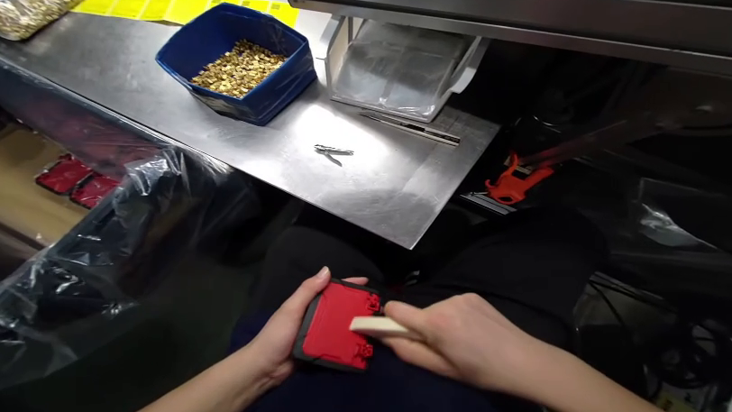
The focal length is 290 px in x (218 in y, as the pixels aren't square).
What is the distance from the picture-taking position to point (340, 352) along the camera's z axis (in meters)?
0.298

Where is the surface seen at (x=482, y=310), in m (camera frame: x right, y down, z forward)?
(0.107, 0.126, 0.285)

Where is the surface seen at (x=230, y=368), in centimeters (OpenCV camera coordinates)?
(-12.6, 19.7, 28.7)

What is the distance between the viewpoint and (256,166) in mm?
400

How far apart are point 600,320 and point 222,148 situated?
126.5 centimetres

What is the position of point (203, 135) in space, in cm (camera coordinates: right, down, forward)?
(-23.7, -13.7, 39.8)

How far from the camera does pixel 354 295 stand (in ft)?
1.114

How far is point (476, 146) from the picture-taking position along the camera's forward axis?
1.397 ft

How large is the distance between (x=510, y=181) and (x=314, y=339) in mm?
420

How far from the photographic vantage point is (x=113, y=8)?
42.1 cm

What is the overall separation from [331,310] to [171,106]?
17.10 inches

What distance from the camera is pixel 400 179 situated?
0.410m

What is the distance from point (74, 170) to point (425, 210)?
0.662 metres

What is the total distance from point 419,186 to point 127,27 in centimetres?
59.4

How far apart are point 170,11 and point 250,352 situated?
654 mm

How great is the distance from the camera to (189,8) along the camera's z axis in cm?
42.0

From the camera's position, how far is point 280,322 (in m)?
0.305

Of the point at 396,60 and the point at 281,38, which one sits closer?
the point at 281,38

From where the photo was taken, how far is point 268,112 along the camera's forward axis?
1.271ft
